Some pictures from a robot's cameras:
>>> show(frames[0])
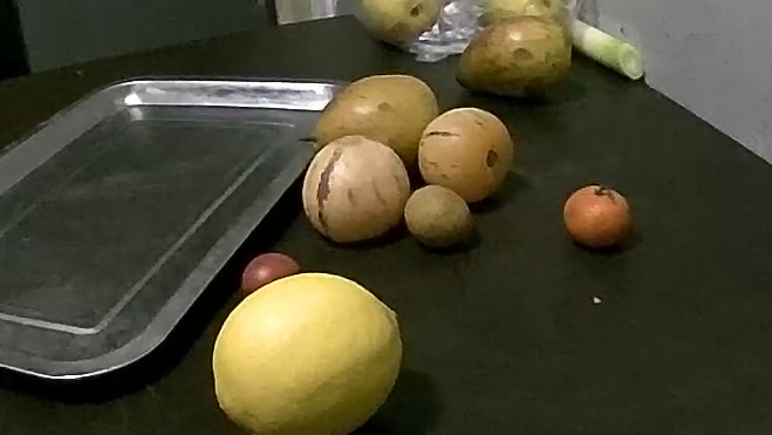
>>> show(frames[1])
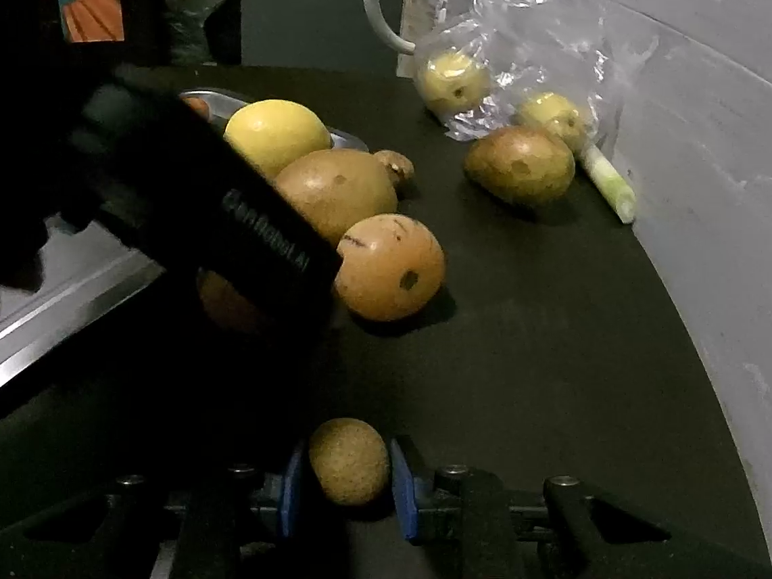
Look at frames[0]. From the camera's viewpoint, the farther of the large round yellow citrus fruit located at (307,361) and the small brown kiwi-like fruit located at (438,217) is the small brown kiwi-like fruit.
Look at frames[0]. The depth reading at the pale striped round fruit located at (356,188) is 38.8 centimeters.
